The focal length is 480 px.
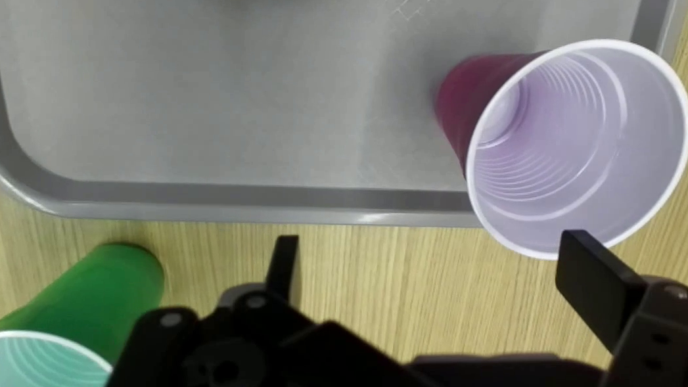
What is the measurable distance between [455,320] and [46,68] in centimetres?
32.3

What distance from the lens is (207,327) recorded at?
0.358ft

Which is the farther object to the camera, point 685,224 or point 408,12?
point 685,224

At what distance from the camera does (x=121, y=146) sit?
29.8 centimetres

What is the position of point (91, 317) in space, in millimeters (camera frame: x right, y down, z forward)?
(-127, 62, 238)

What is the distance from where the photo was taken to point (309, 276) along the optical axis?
1.131ft

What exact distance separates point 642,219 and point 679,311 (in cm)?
12.4

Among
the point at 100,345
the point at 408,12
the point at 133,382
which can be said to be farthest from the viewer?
the point at 408,12

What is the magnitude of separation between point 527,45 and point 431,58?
60 millimetres

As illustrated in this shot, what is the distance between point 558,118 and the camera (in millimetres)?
280

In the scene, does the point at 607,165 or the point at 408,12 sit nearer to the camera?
the point at 607,165

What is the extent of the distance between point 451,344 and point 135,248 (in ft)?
0.807

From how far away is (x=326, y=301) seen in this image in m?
0.353

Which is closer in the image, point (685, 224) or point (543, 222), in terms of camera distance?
point (543, 222)

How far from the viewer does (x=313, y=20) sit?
0.280 m

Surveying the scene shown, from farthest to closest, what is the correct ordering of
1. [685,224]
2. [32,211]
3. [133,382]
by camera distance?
1. [685,224]
2. [32,211]
3. [133,382]

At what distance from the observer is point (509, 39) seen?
293 millimetres

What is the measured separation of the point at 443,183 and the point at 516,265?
90mm

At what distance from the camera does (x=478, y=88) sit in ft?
0.710

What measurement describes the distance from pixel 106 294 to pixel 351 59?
7.65 inches

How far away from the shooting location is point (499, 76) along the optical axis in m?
0.197

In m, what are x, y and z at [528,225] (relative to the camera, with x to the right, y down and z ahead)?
(0.088, 0.015, 0.230)

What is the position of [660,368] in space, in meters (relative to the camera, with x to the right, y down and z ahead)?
(0.053, 0.029, 0.081)
